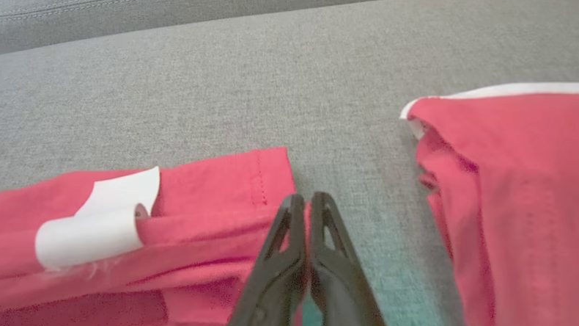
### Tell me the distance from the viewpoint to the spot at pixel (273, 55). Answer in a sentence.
The image puts the spot at pixel (273, 55) at a depth of 22.1 cm.

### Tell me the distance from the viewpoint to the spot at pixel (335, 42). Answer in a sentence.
The image puts the spot at pixel (335, 42) at a depth of 22.4 cm.

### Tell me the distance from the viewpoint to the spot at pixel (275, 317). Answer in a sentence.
The image puts the spot at pixel (275, 317) at a depth of 6.7 cm.

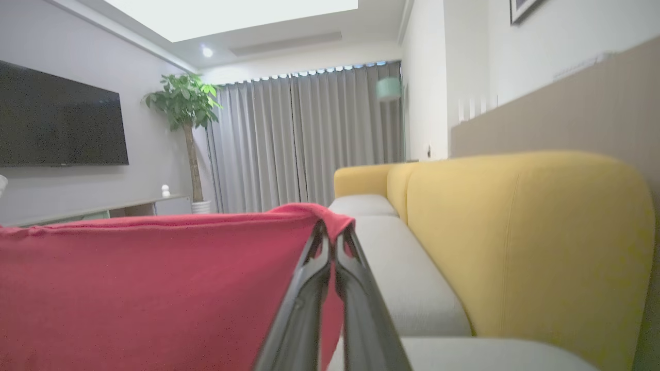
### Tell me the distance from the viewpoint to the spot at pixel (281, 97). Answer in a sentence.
The image puts the spot at pixel (281, 97) at a depth of 350.2 cm.

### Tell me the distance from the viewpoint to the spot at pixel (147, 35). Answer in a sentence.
The image puts the spot at pixel (147, 35) at a depth of 267.1 cm.

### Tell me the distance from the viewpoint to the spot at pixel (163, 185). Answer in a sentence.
The image puts the spot at pixel (163, 185) at a depth of 285.7 cm.

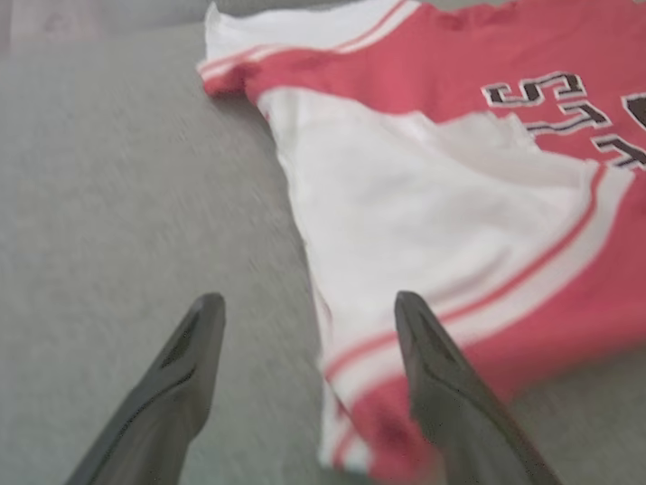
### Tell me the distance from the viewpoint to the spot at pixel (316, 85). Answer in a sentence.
The image puts the spot at pixel (316, 85) at a depth of 22.4 cm.

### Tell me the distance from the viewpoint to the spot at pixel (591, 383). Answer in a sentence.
The image puts the spot at pixel (591, 383) at a depth of 13.7 cm.

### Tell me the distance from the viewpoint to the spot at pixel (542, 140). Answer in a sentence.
The image puts the spot at pixel (542, 140) at a depth of 21.2 cm.

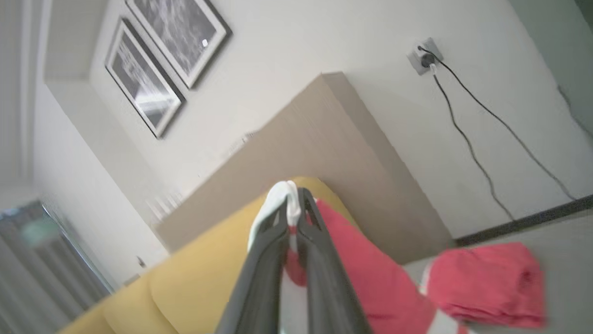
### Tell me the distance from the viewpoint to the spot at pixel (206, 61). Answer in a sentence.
The image puts the spot at pixel (206, 61) at a depth of 121.0 cm.

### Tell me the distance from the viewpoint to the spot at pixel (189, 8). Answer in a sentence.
The image puts the spot at pixel (189, 8) at a depth of 115.9 cm.

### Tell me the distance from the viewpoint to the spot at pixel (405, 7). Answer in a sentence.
The image puts the spot at pixel (405, 7) at a depth of 80.8 cm.

